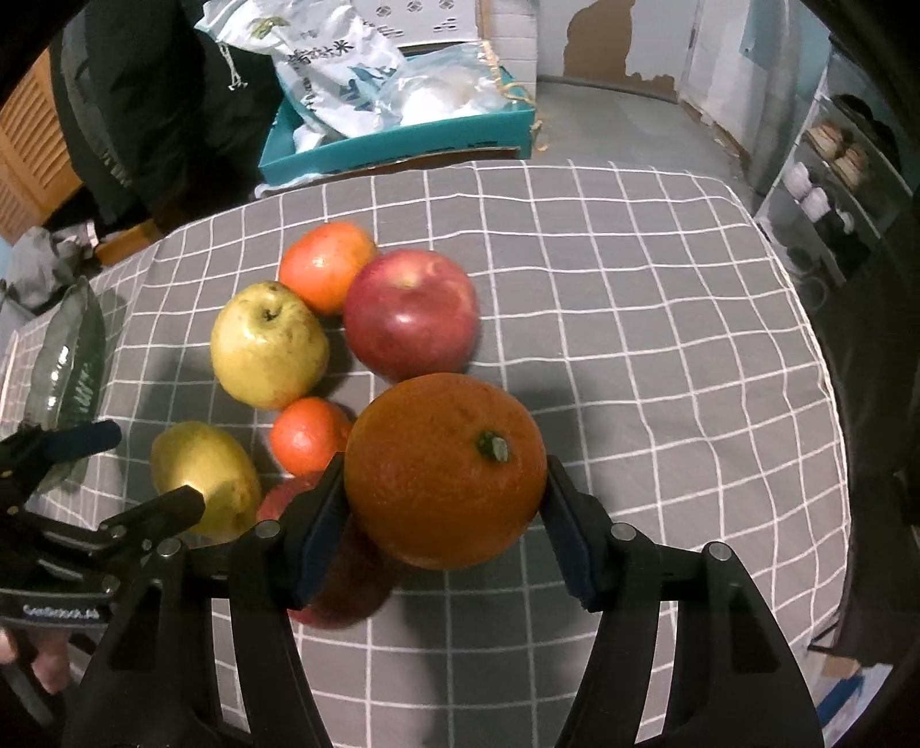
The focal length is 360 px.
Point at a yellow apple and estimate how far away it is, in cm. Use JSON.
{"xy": [269, 346], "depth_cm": 15.0}
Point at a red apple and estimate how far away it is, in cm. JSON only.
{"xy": [410, 305], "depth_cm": 15.7}
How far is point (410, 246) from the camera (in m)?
0.243
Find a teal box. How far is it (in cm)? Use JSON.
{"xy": [506, 128], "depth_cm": 35.2}
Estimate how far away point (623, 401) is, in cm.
19.1
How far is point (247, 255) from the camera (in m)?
0.256
